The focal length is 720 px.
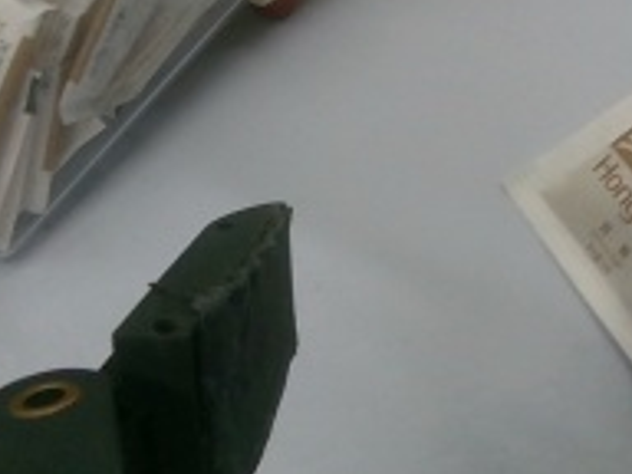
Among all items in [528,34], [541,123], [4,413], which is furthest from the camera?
[528,34]

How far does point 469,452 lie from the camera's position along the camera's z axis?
151mm

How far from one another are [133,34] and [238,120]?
0.039 meters

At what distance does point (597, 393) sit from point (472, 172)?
7.0 centimetres

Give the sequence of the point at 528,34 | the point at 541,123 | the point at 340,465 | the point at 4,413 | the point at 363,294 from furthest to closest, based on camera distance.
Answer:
the point at 528,34 → the point at 541,123 → the point at 363,294 → the point at 340,465 → the point at 4,413

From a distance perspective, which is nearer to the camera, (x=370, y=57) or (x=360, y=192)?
(x=360, y=192)

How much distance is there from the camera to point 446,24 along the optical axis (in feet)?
0.764

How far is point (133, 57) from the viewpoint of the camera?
204mm

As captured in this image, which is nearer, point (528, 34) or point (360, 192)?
point (360, 192)

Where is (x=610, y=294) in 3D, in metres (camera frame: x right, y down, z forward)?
(0.070, 0.014, 0.162)

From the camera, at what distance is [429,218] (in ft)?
0.616

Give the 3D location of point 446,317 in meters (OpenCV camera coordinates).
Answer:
(0.031, 0.019, 0.170)

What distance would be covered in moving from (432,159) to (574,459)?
90 mm

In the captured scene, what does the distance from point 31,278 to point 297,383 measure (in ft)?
0.267

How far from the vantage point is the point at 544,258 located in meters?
0.173

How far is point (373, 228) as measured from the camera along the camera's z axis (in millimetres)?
189

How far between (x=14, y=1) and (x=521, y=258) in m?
0.140

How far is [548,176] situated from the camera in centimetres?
18.7

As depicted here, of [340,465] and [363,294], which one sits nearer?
[340,465]

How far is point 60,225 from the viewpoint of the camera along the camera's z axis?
0.212 metres

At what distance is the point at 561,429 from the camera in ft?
0.489

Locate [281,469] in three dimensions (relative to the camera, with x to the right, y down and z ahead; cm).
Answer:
(-0.7, 4.9, 15.8)

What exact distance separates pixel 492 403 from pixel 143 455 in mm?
100
